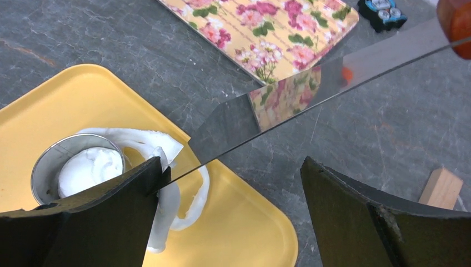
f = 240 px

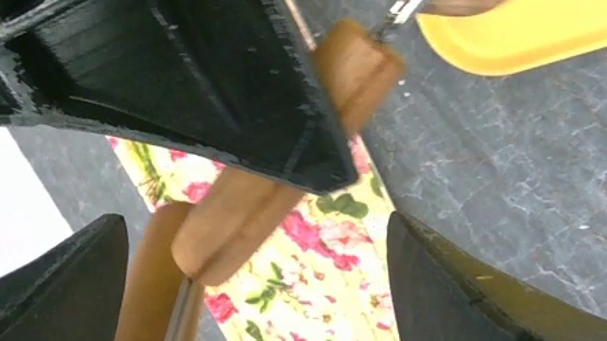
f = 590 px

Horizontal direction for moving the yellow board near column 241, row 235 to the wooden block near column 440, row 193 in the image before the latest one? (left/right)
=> Right.
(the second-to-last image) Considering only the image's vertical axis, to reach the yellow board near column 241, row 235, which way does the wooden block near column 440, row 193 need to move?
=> Down.
